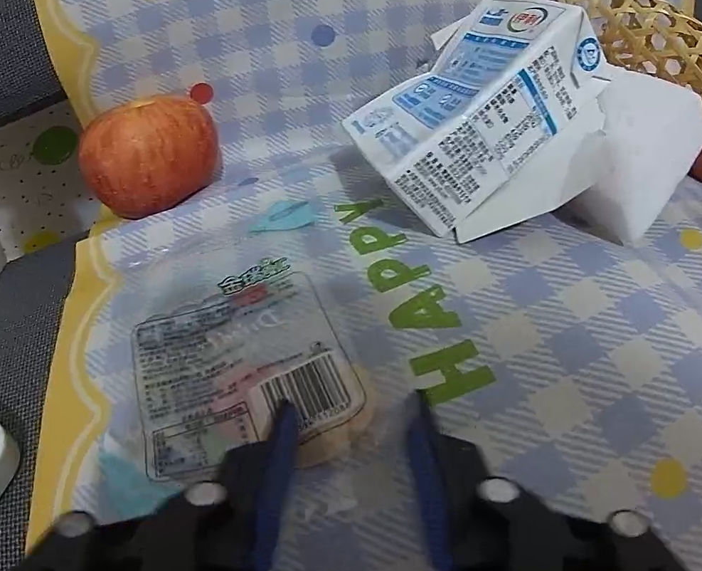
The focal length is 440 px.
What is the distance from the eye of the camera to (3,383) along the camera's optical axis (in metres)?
0.148

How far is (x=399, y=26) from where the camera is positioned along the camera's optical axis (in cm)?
25.8

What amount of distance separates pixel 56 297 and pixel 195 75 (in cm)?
15.8

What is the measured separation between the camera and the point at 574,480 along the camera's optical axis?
3.93 inches

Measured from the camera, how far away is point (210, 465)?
12.0cm

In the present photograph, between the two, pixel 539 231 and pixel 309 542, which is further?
pixel 539 231

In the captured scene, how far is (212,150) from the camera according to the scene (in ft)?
0.774

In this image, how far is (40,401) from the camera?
0.142 meters

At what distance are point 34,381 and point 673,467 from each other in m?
0.236

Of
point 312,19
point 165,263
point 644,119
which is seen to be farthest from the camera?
point 312,19

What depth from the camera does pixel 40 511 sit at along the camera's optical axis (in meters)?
0.107

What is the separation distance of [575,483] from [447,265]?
9.3 cm

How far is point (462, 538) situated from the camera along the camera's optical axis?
0.068m

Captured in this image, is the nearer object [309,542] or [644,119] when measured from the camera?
[309,542]

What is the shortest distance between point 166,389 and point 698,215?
0.259m

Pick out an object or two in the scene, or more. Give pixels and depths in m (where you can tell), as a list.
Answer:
- red apple (149,154): 0.202 m
- torn blue-and-white milk carton (472,125): 0.144 m
- checked cloth (600,367): 0.121 m
- flat clear plastic wrapper (223,367)

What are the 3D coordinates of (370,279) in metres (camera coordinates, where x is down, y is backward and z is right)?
(-0.002, -0.167, 0.008)

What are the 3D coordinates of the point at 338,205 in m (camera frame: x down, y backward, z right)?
(-0.038, -0.206, -0.006)
